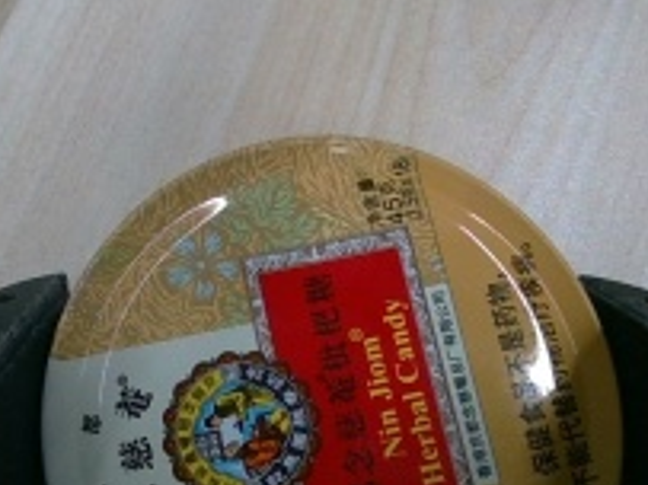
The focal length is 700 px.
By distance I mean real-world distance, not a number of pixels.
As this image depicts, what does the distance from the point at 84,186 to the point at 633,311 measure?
82mm

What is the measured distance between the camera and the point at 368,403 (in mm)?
76

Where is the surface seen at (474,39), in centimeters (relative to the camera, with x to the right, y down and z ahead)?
(2.6, -3.6, 12.7)

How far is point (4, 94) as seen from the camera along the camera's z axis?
0.11 metres

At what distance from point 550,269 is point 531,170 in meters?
0.04

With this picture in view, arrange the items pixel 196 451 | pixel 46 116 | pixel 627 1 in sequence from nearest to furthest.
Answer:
pixel 196 451 < pixel 46 116 < pixel 627 1

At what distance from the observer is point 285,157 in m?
0.08

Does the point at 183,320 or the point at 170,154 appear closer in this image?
the point at 183,320

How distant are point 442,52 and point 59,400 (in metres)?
0.09

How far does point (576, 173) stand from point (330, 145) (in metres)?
0.06

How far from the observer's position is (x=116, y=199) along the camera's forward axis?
0.11 metres

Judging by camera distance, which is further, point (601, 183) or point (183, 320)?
point (601, 183)

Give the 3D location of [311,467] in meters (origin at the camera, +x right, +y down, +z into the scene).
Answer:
(-0.002, 0.024, 0.074)

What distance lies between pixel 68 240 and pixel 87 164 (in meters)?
0.01

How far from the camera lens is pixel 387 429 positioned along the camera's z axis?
0.08 metres

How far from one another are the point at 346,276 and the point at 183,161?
1.85 inches

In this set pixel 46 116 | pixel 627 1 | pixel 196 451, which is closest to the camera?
pixel 196 451

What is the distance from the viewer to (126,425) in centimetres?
7.3

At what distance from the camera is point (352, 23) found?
12.4 centimetres

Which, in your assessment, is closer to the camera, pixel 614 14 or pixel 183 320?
pixel 183 320

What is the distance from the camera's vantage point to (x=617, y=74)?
12.9cm

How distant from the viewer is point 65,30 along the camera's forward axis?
11.7cm

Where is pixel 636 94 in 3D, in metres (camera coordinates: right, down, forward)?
(0.055, -0.026, 0.129)
